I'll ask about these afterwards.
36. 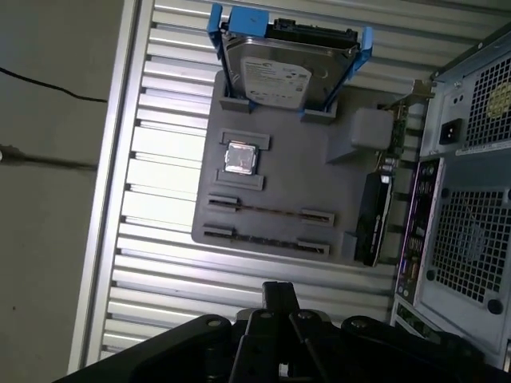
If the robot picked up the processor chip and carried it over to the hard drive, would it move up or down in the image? up
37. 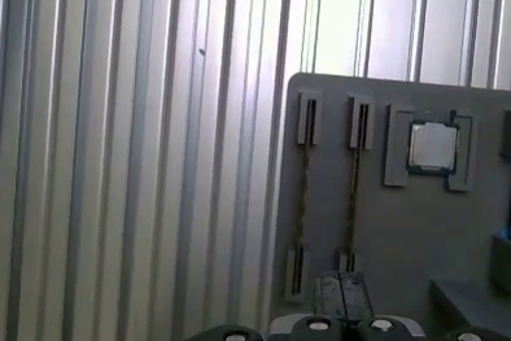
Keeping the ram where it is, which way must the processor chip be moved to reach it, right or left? left
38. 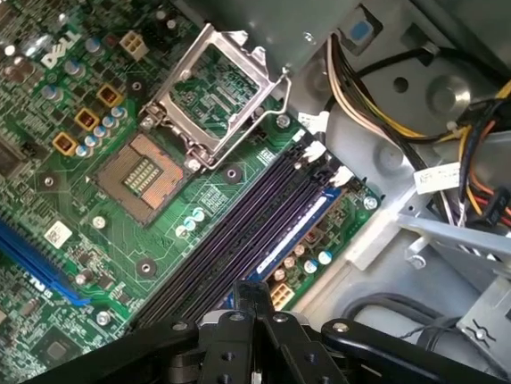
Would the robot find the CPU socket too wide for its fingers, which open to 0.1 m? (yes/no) no
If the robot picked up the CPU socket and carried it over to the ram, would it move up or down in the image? down
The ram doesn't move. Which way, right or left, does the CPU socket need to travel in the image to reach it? right
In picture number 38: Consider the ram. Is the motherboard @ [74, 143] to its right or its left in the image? left
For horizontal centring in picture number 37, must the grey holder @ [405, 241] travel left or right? left
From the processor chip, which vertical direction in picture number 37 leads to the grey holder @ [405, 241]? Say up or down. down
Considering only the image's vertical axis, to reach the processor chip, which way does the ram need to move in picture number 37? up
